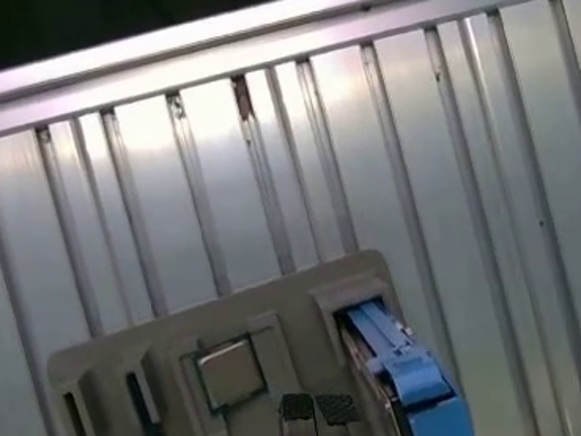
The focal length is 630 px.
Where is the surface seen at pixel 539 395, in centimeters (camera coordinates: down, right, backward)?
(10.9, 15.2, -39.2)

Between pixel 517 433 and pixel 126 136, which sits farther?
pixel 517 433

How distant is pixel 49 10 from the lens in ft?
3.759

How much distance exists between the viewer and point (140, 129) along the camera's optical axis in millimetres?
366

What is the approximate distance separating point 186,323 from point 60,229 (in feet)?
0.306

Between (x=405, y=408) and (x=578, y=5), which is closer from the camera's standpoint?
(x=405, y=408)

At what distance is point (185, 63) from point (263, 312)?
0.154 m

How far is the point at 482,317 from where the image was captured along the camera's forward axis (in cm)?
38.6

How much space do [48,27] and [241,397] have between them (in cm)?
100.7

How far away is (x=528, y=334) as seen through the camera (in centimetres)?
38.9

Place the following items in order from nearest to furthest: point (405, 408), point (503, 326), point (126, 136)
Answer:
point (405, 408) < point (126, 136) < point (503, 326)

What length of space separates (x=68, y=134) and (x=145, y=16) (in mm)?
873

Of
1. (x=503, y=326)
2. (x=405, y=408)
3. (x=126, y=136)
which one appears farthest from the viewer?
(x=503, y=326)

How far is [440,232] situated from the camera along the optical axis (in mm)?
382

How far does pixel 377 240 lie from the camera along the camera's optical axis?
0.379m

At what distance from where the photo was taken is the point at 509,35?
14.84 inches

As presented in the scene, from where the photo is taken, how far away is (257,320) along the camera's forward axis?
360mm

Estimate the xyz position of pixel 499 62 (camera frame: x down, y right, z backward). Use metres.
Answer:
(-0.096, 0.128, -0.381)

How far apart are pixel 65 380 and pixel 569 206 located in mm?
318

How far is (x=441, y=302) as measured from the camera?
0.385 metres

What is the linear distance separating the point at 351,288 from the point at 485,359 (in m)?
0.105

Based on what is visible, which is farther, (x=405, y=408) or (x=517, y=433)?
(x=517, y=433)

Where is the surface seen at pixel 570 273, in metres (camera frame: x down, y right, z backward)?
(0.033, 0.172, -0.388)
